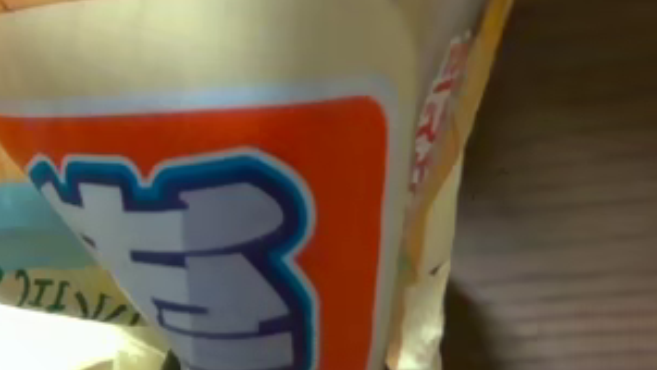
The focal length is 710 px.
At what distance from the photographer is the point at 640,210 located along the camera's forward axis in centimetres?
12.2

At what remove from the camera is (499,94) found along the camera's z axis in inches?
4.55

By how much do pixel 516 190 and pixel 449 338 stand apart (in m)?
0.029

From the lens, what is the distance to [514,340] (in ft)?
0.421

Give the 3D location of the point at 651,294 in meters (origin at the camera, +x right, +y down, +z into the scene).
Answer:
(0.054, 0.018, 0.127)

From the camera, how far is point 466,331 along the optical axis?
12.7 cm

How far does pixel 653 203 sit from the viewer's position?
0.400ft

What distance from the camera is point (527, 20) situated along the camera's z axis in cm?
11.2

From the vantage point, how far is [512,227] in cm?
12.2

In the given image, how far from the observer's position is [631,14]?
11.3 centimetres

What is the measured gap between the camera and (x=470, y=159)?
11.8 cm

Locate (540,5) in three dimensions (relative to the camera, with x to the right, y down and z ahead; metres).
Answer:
(0.032, -0.028, 0.111)

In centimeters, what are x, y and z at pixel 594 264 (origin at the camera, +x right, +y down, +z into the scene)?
(4.4, 1.3, 12.5)
